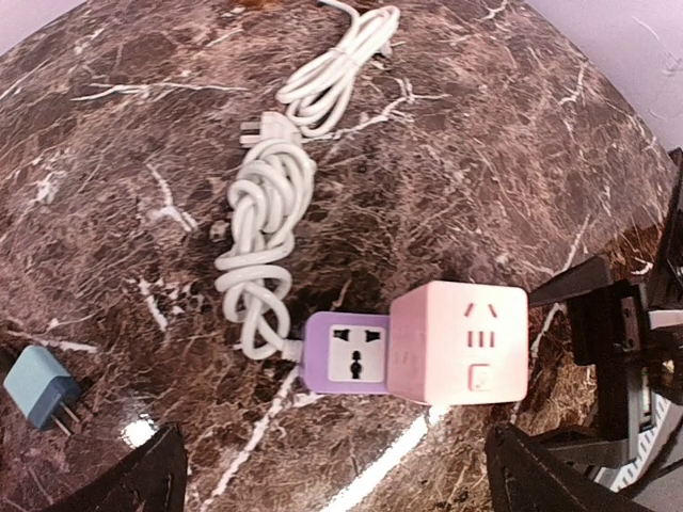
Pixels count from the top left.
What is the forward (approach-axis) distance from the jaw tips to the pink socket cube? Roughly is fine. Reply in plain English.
Depth-wise, along the approach, the pink socket cube lies in front of the fingers by 7 centimetres.
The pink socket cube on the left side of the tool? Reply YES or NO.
NO
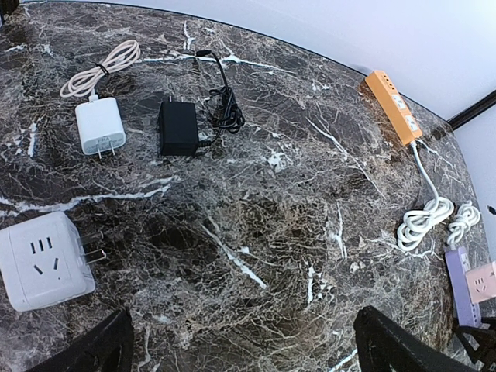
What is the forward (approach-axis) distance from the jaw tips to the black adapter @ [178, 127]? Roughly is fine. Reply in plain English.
Depth-wise, along the approach, the black adapter @ [178, 127] lies in front of the fingers by 18 centimetres.
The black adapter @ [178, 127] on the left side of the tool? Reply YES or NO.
YES
